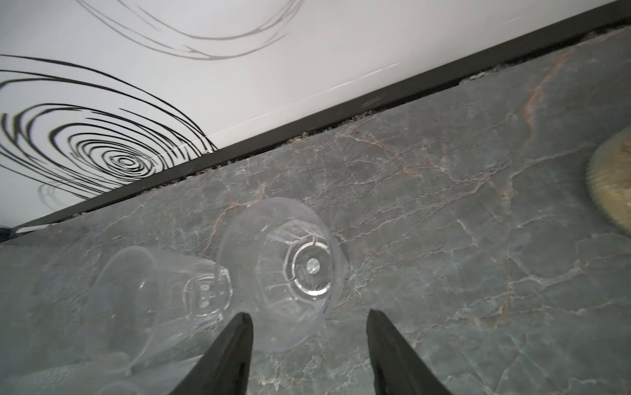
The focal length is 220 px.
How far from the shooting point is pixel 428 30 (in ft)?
0.678

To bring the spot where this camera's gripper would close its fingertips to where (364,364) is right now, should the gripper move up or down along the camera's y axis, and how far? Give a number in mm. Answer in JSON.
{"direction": "down", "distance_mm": 79}

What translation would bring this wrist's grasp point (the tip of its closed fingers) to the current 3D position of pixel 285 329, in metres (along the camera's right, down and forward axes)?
(-0.021, 0.068, 0.116)

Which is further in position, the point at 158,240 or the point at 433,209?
the point at 158,240

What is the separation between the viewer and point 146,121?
278mm

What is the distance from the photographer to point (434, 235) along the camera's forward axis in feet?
0.614

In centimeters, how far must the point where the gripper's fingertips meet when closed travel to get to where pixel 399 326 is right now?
12.4

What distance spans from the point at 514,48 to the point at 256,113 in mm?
277

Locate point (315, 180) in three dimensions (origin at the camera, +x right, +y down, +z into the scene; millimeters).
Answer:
(7, -16, 240)

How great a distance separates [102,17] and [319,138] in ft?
0.674

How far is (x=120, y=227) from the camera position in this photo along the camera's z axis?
1.093 feet

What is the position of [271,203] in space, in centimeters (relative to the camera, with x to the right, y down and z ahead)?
(-4.2, 0.8, 24.9)

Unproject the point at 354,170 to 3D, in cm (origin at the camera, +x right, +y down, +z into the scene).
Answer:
(4.7, -2.5, 22.7)

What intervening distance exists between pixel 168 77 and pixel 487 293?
34.0cm

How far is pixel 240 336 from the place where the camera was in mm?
79

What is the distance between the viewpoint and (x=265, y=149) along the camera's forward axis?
0.289 metres

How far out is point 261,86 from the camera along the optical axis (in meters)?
0.248

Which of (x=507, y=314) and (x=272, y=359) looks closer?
(x=507, y=314)

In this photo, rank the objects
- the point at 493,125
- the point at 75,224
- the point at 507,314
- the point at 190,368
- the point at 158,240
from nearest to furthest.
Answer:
the point at 507,314, the point at 493,125, the point at 190,368, the point at 158,240, the point at 75,224

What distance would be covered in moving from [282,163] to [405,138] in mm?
135

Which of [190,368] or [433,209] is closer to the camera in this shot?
[433,209]

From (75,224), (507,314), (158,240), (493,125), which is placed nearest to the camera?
(507,314)

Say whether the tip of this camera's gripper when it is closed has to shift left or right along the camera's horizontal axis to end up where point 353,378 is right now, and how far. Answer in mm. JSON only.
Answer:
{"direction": "right", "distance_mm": 39}

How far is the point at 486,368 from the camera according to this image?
156 millimetres

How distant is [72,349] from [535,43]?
2.095 feet

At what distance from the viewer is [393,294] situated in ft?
0.613

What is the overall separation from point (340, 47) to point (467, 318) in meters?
0.244
